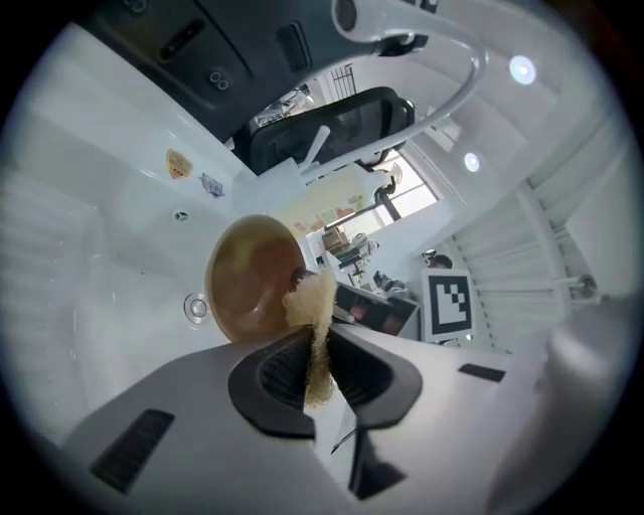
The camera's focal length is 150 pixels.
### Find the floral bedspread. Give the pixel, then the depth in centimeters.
I can't see the floral bedspread here.

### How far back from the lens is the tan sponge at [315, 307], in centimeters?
10.6 cm.

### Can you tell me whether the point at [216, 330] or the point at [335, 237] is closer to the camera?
The point at [216, 330].

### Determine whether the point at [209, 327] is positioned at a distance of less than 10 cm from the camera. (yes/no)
No.

